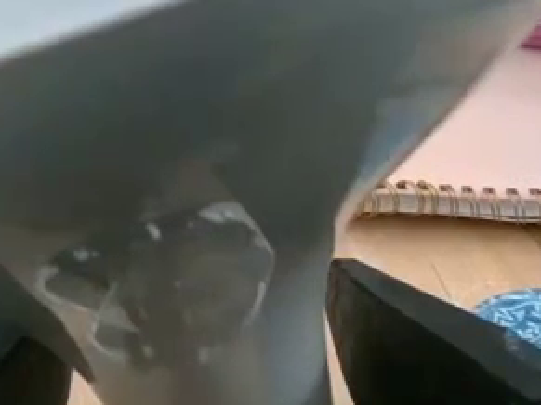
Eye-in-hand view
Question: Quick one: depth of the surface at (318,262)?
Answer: about 77 millimeters

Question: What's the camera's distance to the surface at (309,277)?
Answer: about 77 millimeters

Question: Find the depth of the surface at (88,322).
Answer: about 67 millimeters

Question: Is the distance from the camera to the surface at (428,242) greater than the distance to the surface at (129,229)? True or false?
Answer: true

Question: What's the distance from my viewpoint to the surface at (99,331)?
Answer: about 69 millimeters

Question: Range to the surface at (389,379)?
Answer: about 91 millimeters

